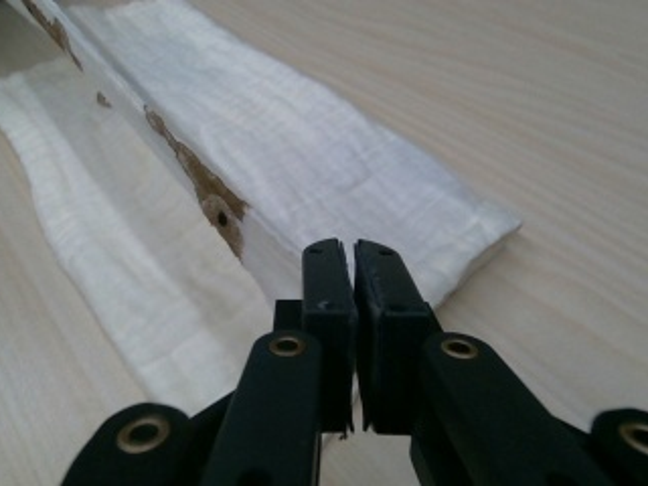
Of point x=491, y=248 and point x=21, y=450, the more remote from the camera is point x=491, y=248.
In this image, the depth of the layers at x=108, y=264 is roughly one hundred eighty-eight millimetres.
Of point x=630, y=39 and point x=43, y=371, the lower depth value goes to point x=43, y=371.
In camera coordinates, point x=482, y=197 has a depth of two hundred two millimetres.
